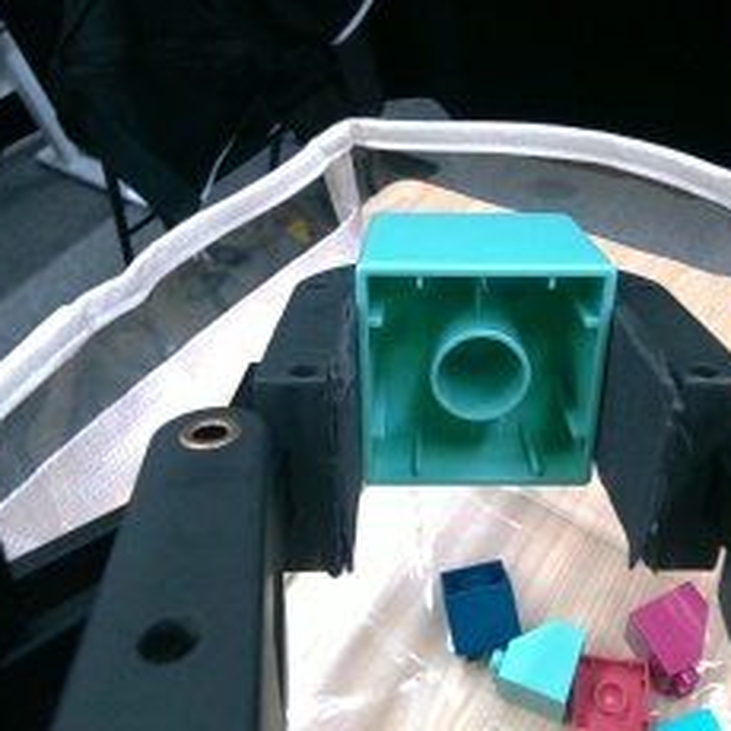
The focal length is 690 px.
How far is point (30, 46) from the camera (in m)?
1.73
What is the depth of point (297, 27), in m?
0.98
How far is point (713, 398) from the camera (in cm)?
8.1
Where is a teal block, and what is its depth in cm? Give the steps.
Location: (532, 665)
Edges: (493, 654), (573, 674)
Apparent size = sqrt((573 - 493)^2 + (674 - 654)^2) = 82 px
True size ≈ 3.4 cm
Distance = focal length * true size / apparent size = 690 * 3.4 / 82 = 28.6 cm
